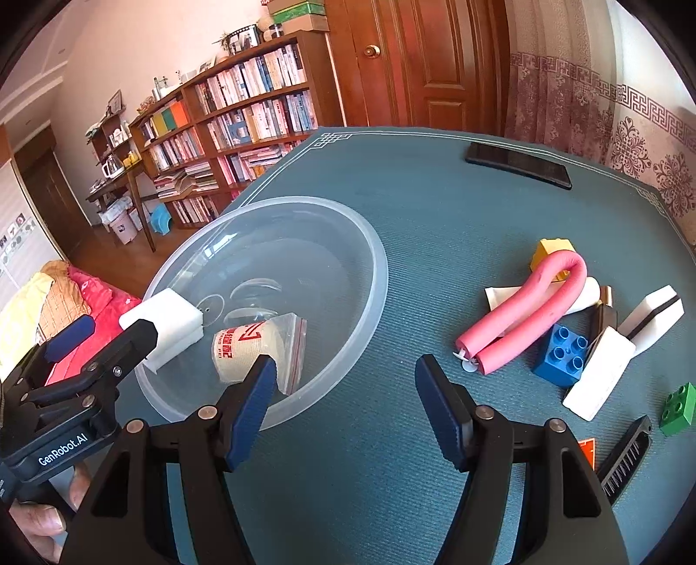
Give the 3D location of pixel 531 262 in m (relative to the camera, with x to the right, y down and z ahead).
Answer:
(0.158, -0.023, 0.183)

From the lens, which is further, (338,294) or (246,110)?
(246,110)

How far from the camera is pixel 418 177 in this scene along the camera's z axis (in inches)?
12.07

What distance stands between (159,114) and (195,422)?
2.12m

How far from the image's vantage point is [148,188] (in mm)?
1785

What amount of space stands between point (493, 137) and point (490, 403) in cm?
44.8

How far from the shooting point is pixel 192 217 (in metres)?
1.85

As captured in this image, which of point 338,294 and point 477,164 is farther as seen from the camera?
point 477,164

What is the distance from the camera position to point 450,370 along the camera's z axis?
0.504 feet

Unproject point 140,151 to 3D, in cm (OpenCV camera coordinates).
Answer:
(-159.4, -109.1, 142.7)

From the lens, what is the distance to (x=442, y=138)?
0.39 metres

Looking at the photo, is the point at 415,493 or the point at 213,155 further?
the point at 213,155

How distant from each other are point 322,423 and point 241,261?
17.4 centimetres

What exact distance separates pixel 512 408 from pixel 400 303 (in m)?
0.11

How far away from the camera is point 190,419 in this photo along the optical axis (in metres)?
0.07

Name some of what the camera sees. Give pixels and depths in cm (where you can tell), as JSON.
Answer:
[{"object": "bagged bandage roll", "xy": [252, 343], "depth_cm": 14.7}, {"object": "white sponge", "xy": [165, 317], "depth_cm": 17.1}, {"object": "black phone", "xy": [518, 163], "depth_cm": 28.6}, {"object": "clear plastic bowl", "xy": [374, 252]}]

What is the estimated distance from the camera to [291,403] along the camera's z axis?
0.411 feet

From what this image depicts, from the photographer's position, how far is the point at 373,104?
1.04m
